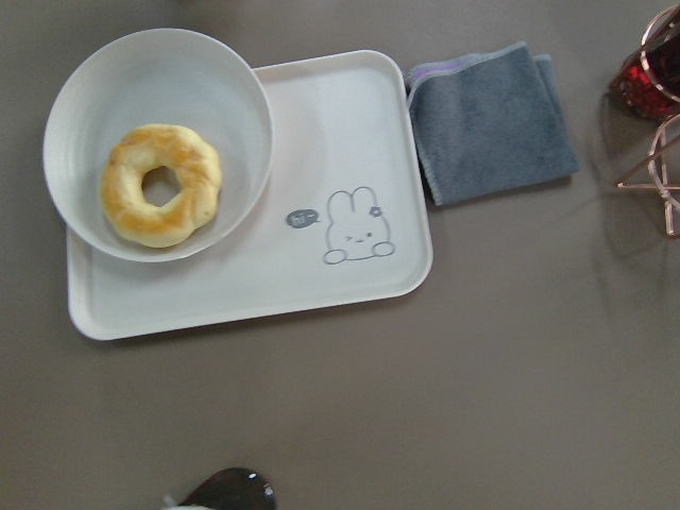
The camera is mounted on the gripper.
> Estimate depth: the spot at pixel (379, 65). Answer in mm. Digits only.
438
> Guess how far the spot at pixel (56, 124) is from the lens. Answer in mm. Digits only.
422
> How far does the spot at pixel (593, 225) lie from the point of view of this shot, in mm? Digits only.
405
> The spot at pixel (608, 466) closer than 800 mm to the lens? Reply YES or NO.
YES.
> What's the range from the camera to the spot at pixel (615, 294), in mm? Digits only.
393
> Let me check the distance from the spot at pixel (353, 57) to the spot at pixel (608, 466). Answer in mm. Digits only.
393
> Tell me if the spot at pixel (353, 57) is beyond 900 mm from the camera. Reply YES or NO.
NO.
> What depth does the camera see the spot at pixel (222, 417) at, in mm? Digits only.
398
